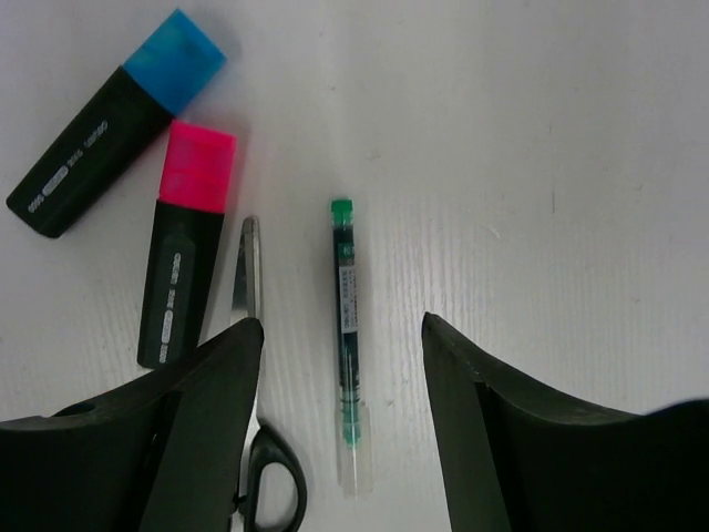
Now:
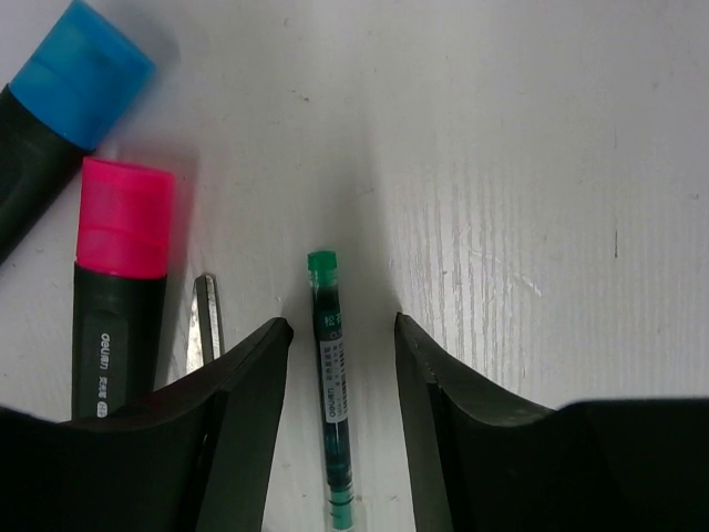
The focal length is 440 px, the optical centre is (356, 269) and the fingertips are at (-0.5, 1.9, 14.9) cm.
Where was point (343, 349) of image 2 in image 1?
[356, 274]
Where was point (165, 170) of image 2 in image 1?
[229, 133]
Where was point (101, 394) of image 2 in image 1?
[169, 304]
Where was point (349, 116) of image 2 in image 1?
[363, 102]
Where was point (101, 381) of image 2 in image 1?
[170, 294]
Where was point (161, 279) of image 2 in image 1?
[221, 213]
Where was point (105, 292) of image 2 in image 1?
[179, 221]
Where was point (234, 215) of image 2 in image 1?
[276, 170]
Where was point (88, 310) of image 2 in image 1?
[164, 236]
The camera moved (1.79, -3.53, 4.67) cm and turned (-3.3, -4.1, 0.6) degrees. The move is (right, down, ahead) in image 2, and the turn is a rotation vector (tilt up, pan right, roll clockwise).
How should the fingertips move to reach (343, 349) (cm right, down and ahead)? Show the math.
Match in image 1: (356, 274)
Lens distortion: small
With the camera's turn undone = (356, 274) rotated by (3.3, 4.1, -0.6) degrees = (387, 248)
Disparity in y = 248 - 349 = -101 px
Pixels from centre = 248 - 269 = -21 px
Depth = (focal length * move down - pixels from centre * move ahead) / disparity = (440 * (-3.53) - (-21) * 4.67) / (-101) = (-1553.2 - (-98.07)) / (-101) = -1455.13 / (-101) = 14.4 cm
Right of the camera = (x - centre x) * depth / focal length = (343 - 356) * 14.4 / 440 = -0.4 cm
Down from the camera = (y - centre y) * depth / focal length = (349 - 269) * 14.4 / 440 = 2.6 cm
From the fingertips = (right, down, depth) - fingertips = (-0.4, 2.6, 14.4) - (-0.5, 1.9, 14.9) = (0.1, 0.7, -0.5) cm
If I closed now, would that point be between the fingertips? yes
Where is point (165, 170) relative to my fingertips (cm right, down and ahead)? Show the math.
Match in image 1: (229, 133)
Lens distortion: small
With the camera's turn undone = (229, 133) rotated by (3.3, 4.1, -0.6) degrees = (259, 109)
Disparity in x = 259 - 165 = 94 px
Pixels from centre = 259 - 356 = -97 px
Depth = (focal length * move right - pixels from centre * move ahead) / disparity = (440 * 1.79 - (-97) * 4.67) / 94 = (787.6 - (-452.99)) / 94 = 1240.59 / 94 = 13.2 cm
Right of the camera = (x - centre x) * depth / focal length = (165 - 356) * 13.2 / 440 = -5.7 cm
Down from the camera = (y - centre y) * depth / focal length = (170 - 269) * 13.2 / 440 = -3.0 cm
From the fingertips = (right, down, depth) - fingertips = (-5.7, -3.0, 13.2) - (-0.5, 1.9, 14.9) = (-5.2, -4.9, -1.7) cm
If I closed now, would that point be between the fingertips? no
